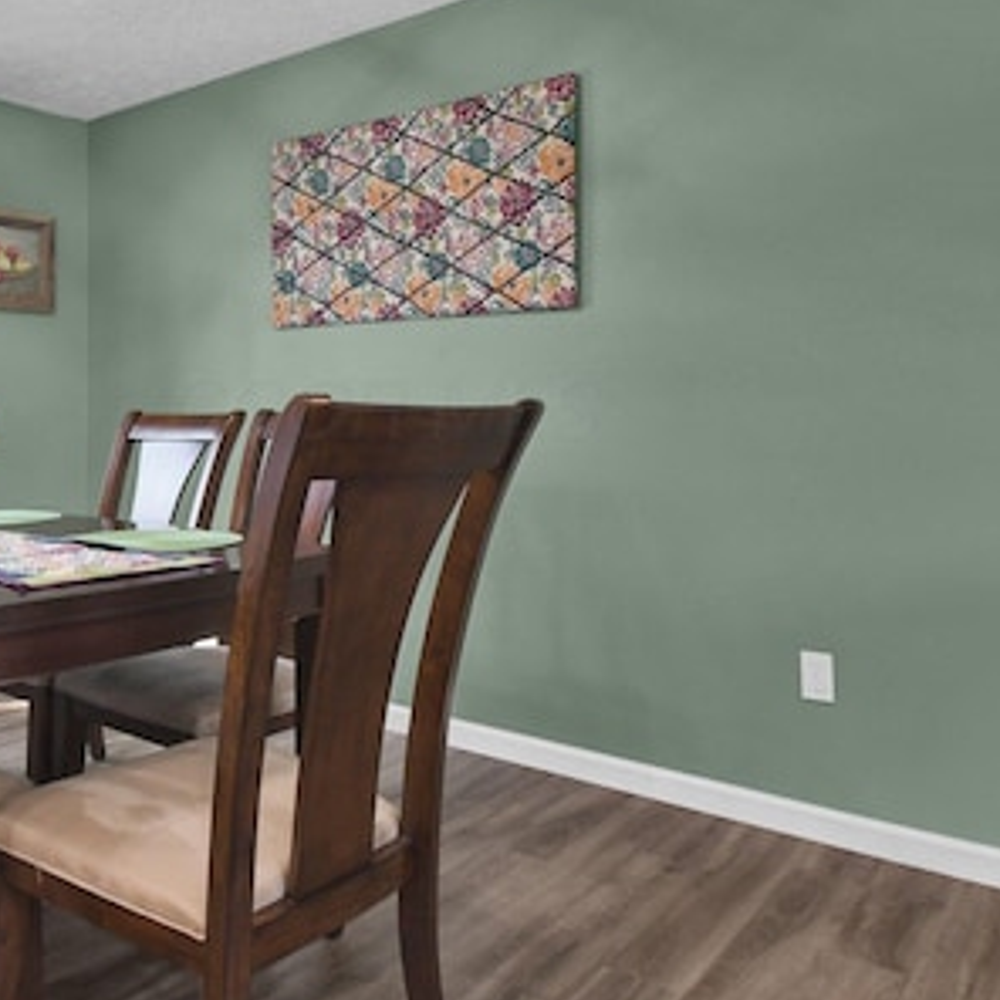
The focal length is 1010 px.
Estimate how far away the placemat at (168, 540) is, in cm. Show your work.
Edge pixels: (73, 539), (242, 539)
True span ~ 33.0 cm
Span in pixels = 242 - 73 = 169 px
Depth = focal length * true span / span in pixels = 1010 * 33.0 / 169 = 197.2 cm
